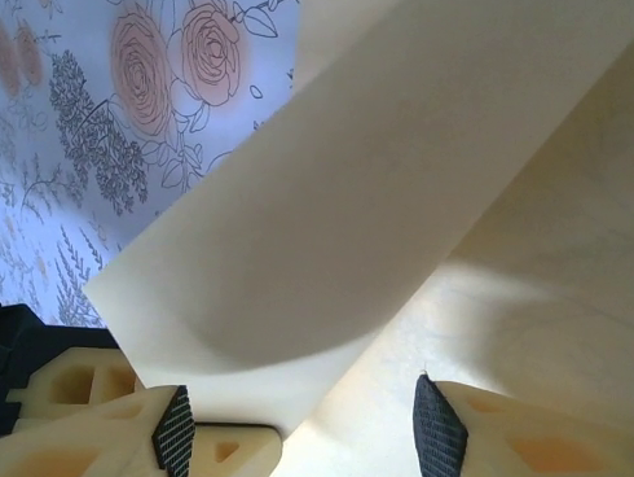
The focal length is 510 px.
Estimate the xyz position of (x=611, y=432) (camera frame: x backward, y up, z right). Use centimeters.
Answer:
(-7.1, -2.6, 4.0)

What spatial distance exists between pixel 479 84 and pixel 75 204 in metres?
0.214

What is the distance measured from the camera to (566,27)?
0.071 m

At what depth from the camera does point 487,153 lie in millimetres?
83

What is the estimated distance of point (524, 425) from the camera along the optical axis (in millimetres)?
73

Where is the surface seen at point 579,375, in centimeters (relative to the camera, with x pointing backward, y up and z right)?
(-8.7, -2.3, 4.4)

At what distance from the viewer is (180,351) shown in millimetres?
109

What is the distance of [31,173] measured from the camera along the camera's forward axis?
0.277 m

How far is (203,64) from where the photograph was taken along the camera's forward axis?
134 millimetres

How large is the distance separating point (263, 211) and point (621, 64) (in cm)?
5.9

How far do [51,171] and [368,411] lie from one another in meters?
0.208

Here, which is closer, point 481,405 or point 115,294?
point 481,405

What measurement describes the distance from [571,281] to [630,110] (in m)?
0.028

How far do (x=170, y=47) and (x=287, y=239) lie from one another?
8.3 centimetres

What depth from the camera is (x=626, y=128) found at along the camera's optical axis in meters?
0.070

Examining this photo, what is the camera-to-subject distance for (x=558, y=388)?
0.297ft

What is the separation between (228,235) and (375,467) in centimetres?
7.8

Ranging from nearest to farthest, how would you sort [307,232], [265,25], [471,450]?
[471,450], [307,232], [265,25]

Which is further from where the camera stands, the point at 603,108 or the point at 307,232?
the point at 307,232

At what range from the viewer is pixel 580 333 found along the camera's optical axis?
0.277ft

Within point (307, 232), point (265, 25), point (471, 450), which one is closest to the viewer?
point (471, 450)

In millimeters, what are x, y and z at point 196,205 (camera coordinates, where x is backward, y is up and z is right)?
(-96, 6, -23)

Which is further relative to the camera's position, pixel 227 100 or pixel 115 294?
pixel 227 100
